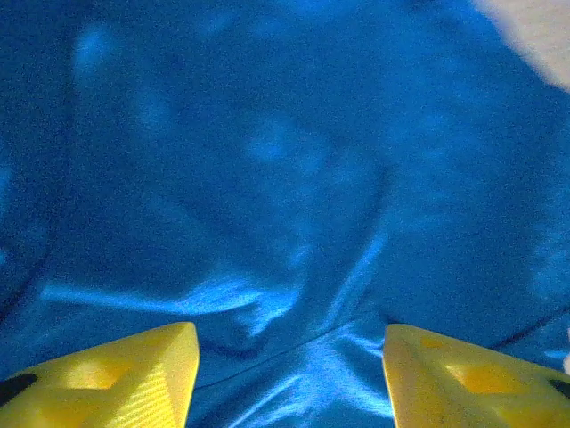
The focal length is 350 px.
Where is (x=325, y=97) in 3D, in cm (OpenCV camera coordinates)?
(2.2, -6.3, 18.9)

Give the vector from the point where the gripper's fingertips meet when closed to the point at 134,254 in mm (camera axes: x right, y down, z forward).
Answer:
(-68, -16, 62)

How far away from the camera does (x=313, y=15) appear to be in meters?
0.175

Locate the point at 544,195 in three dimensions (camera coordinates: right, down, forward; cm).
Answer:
(25.3, -1.7, 33.5)

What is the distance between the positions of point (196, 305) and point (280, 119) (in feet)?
0.339

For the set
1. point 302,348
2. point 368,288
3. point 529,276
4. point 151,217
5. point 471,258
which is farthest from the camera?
point 529,276

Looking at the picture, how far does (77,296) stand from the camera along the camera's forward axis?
14.5 centimetres

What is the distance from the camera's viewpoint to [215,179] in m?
0.167

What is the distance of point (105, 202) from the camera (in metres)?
0.144

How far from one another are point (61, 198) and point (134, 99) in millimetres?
49

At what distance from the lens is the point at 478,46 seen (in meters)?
0.239

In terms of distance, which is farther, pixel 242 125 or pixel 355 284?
pixel 355 284

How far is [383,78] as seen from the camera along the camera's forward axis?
206 millimetres

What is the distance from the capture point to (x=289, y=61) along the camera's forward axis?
0.174m

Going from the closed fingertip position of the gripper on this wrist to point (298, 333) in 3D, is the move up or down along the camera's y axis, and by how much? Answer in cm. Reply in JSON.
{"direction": "down", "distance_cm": 3.9}

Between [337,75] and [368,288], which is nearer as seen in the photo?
[337,75]

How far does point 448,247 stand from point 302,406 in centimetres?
16.2

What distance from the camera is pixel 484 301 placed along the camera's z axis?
1.062 ft

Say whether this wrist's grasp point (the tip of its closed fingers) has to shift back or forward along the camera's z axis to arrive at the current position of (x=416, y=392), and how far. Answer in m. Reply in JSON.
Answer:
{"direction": "back", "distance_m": 0.021}

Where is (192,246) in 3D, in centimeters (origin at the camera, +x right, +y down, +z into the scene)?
(-4.5, 1.6, 16.8)

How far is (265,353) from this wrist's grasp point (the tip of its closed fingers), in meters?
0.120

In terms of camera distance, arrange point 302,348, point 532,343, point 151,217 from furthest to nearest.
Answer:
point 532,343 > point 302,348 > point 151,217

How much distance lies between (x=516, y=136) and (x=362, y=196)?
0.559 feet

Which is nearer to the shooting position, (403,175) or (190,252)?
(190,252)

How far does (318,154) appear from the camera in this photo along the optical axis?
0.193 meters

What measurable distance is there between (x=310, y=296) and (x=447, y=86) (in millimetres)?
168

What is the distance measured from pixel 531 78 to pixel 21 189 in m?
0.350
